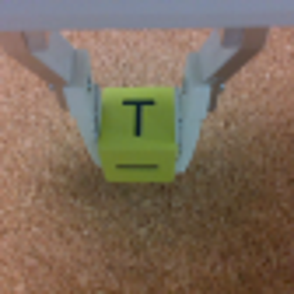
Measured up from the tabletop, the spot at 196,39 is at 0.0 centimeters.
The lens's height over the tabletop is 18.3 centimeters.
